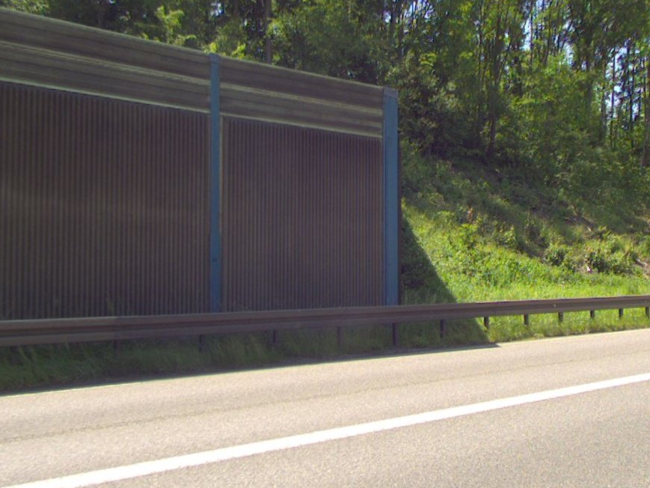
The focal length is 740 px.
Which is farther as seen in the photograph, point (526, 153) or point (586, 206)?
point (526, 153)

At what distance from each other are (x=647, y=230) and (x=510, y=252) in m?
22.1

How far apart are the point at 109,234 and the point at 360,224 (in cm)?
500

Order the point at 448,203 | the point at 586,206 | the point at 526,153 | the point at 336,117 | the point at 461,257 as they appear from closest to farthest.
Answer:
the point at 336,117, the point at 461,257, the point at 448,203, the point at 586,206, the point at 526,153

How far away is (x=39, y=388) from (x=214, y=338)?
3153mm

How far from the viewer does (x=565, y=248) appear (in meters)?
34.5

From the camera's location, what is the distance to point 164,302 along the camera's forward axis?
39.1ft

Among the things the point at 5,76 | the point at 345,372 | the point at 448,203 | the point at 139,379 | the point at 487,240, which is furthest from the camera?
the point at 448,203

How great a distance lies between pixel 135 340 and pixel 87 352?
1.01 meters

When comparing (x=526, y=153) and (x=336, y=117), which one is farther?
(x=526, y=153)

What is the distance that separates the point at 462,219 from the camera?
121 ft

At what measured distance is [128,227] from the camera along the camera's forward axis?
1159 cm

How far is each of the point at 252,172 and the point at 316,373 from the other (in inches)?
175

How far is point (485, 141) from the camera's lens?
60622mm

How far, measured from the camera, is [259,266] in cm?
1306

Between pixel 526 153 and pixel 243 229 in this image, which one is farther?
pixel 526 153

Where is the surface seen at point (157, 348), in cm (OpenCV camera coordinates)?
(-238, 144, 1068)

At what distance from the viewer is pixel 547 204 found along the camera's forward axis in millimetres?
47160

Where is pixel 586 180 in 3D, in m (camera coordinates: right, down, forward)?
(19.10, -4.44, 53.61)

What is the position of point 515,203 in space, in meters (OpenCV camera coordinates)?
(11.23, -2.23, 43.21)

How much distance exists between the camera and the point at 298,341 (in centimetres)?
1233

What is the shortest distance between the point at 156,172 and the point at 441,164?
3691 centimetres

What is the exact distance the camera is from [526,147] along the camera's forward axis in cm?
6320
